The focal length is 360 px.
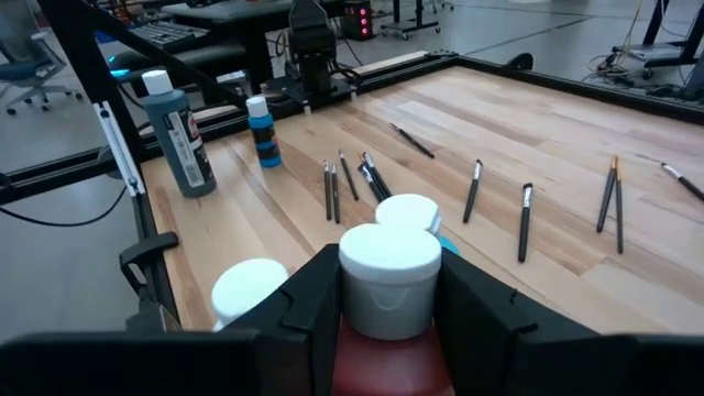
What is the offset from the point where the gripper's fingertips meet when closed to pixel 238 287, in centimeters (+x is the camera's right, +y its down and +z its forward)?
(-5.0, 1.2, 1.4)

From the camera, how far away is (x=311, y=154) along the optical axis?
56.0 cm

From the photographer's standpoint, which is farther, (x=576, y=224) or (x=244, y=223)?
(x=244, y=223)

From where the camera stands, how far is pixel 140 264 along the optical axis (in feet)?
1.27

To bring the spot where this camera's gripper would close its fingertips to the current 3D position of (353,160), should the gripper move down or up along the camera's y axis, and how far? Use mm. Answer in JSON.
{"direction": "up", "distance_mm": 78}

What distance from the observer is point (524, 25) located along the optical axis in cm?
472.5

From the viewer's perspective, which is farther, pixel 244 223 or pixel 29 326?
pixel 29 326

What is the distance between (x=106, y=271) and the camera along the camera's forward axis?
1.61m

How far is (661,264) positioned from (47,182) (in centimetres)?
78.1

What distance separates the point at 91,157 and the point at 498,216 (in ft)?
2.06

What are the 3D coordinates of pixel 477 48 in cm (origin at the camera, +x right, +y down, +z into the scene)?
(143.9, -173.8, 410.2)

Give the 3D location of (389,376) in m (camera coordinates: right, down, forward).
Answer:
(0.009, 0.043, 0.086)

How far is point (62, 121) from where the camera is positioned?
10.597ft

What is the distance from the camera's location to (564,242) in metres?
0.36

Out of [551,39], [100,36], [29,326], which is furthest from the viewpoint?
[551,39]

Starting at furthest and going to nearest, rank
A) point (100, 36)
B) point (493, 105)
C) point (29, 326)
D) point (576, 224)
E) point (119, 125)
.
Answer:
point (29, 326), point (493, 105), point (119, 125), point (100, 36), point (576, 224)

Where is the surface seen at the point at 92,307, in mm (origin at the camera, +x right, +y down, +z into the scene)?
(-1055, 436, 1439)

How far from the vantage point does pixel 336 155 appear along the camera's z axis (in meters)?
0.55

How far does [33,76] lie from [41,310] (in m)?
3.30

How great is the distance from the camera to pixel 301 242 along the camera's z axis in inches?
15.46

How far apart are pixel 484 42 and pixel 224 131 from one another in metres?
4.44

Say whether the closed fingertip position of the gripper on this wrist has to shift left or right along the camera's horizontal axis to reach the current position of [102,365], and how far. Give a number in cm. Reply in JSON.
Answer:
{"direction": "left", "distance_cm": 3.5}

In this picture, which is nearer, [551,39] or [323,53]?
[323,53]

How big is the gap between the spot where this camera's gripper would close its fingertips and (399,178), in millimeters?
377

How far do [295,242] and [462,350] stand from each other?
0.33 metres

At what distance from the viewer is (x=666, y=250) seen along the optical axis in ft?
1.10
